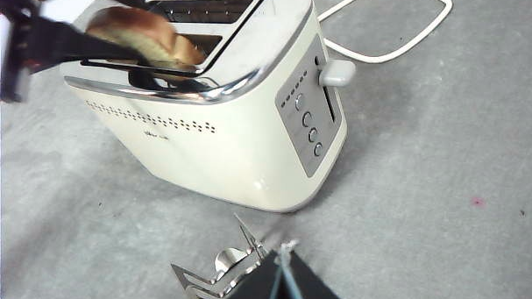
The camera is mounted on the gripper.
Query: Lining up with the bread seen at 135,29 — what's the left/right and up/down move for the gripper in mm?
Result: Left by 116 millimetres and up by 71 millimetres.
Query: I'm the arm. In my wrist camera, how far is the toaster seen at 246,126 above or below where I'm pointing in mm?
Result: Up by 1 millimetre.
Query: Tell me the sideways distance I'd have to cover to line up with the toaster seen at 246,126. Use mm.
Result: Left by 31 millimetres.
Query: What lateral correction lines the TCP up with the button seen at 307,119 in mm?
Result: Right by 18 millimetres.
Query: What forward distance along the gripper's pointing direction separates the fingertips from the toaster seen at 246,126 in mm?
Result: Approx. 188 millimetres.
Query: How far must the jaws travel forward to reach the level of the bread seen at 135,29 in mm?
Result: Approx. 212 millimetres.
